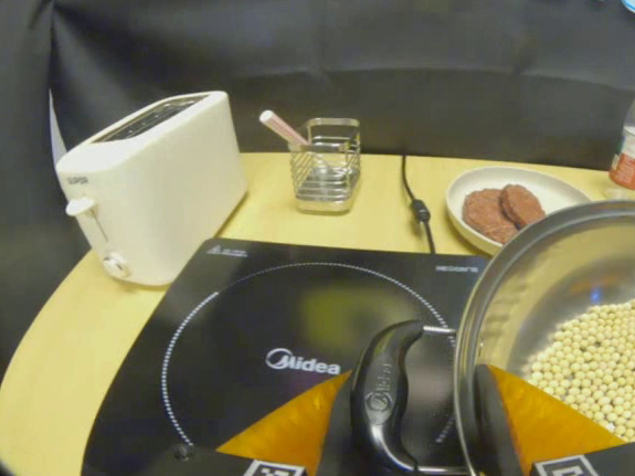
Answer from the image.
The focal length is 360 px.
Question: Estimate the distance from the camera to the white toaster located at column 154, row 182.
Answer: It's roughly 335 millimetres from the lens.

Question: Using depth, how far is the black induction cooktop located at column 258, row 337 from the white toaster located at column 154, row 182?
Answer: I get 211 millimetres.

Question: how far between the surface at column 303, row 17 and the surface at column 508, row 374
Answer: My estimate is 583 millimetres.

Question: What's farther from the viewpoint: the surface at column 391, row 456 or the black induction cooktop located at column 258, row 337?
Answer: The farther one is the black induction cooktop located at column 258, row 337.

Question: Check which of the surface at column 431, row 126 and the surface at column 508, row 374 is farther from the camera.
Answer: The surface at column 431, row 126 lies farther out.

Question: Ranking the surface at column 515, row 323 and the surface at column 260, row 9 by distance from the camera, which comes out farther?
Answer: The surface at column 260, row 9.

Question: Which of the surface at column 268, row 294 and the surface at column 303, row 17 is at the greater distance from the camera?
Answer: The surface at column 303, row 17, it's more distant.

